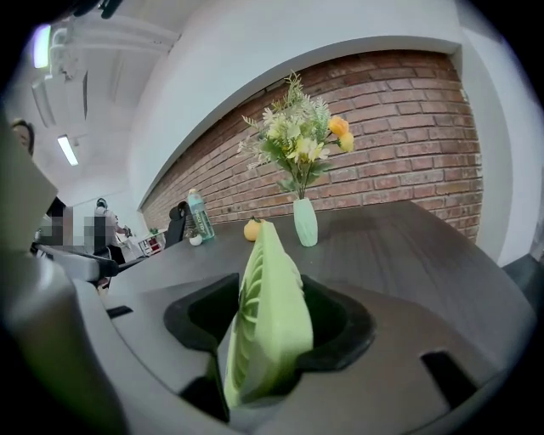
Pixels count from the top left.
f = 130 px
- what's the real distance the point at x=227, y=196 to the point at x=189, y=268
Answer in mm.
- Estimated: 595mm.
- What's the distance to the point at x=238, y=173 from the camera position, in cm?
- Estimated at 77.5cm.
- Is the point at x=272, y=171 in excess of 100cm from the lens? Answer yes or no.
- No.
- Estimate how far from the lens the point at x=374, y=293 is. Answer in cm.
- 13.8cm or so.
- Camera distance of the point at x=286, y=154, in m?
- About 0.238m from the camera.
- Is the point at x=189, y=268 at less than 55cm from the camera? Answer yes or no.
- Yes.
